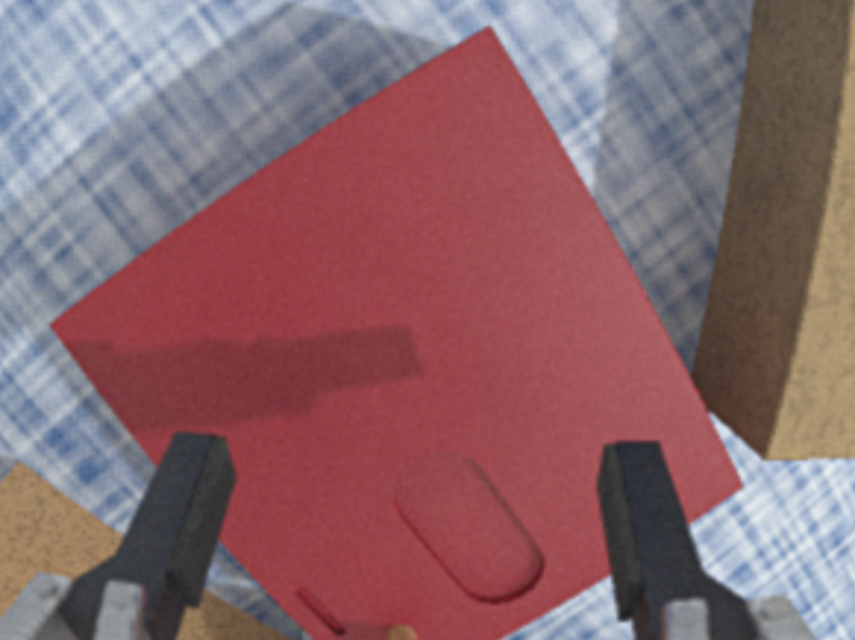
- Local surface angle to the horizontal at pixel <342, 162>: 0°
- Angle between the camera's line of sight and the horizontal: 73°
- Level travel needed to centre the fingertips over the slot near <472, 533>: 5 cm
